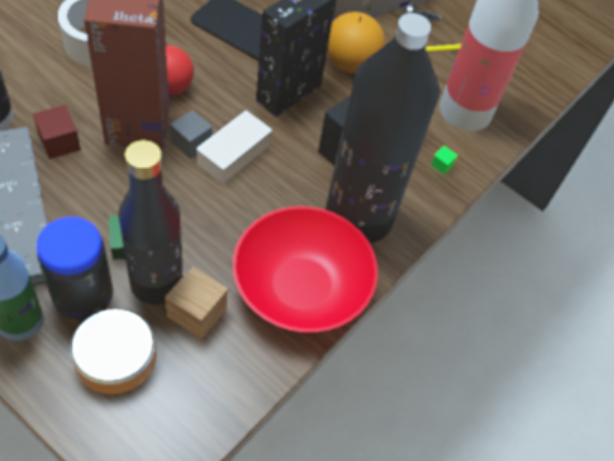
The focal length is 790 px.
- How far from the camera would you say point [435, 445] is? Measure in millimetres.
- 1473 millimeters
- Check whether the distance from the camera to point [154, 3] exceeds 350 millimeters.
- Yes
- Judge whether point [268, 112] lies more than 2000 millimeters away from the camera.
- No
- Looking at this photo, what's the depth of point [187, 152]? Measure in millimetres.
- 999 millimeters
